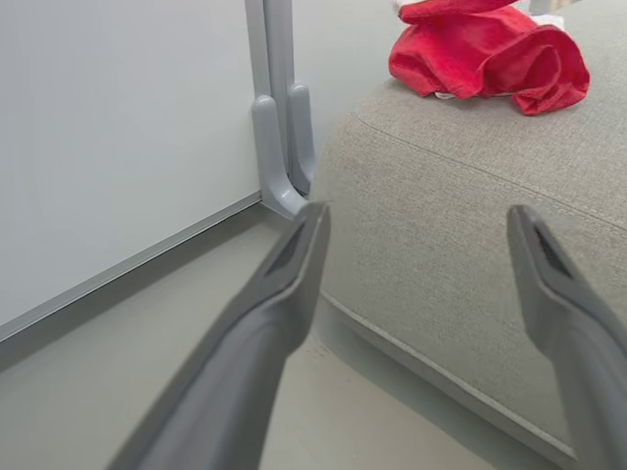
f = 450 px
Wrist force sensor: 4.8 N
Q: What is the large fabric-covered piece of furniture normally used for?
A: Sitting on
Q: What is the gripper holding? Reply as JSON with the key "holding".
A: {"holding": null}
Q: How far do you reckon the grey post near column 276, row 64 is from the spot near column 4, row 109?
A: ~334 mm.
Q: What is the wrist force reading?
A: The wrist force sensor reads 4.8 N.
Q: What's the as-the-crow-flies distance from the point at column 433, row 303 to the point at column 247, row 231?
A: ~419 mm.
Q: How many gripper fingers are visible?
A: Two
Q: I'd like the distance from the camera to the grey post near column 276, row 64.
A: ~657 mm.
